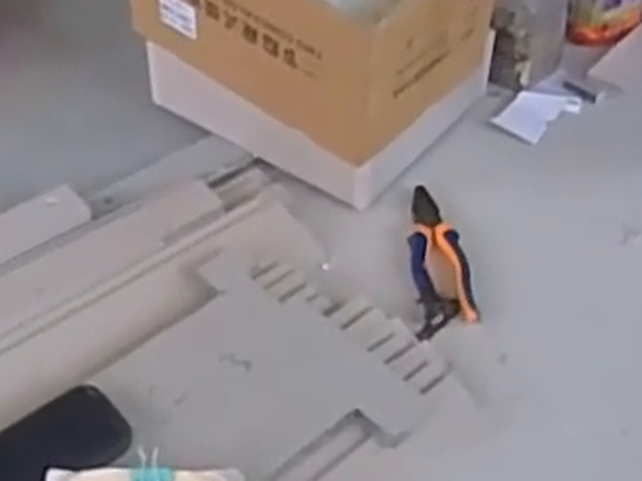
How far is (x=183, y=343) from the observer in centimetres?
101.4

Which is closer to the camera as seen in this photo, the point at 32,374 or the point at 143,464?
the point at 143,464

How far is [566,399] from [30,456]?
466mm

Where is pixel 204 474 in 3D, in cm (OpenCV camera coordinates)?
(-9.3, 18.6, 89.2)

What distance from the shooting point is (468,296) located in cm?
108.9

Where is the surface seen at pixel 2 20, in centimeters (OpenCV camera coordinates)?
(-40.3, -27.9, 142.1)

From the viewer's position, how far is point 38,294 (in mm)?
1070

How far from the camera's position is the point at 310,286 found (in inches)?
42.73

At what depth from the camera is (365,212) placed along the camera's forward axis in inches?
46.66

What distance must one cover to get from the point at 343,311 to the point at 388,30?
10.41 inches

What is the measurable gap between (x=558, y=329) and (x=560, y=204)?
0.616 ft

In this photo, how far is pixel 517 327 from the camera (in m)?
1.08

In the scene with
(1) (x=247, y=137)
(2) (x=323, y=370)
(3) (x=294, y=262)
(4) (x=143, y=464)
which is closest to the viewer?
(4) (x=143, y=464)

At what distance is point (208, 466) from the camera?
2.954 ft

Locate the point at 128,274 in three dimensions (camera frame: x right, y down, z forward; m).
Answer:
(-0.186, 0.033, 1.084)

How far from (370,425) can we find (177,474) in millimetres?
168

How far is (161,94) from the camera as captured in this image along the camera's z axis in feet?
4.20

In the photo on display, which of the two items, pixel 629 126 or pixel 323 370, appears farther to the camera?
pixel 629 126

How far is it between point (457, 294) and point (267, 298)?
0.19 m

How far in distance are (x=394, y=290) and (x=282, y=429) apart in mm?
215

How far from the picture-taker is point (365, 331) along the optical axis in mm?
1034

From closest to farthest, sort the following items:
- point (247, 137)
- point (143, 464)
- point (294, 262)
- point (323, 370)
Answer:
1. point (143, 464)
2. point (323, 370)
3. point (294, 262)
4. point (247, 137)

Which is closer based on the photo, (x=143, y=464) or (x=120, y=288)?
(x=143, y=464)
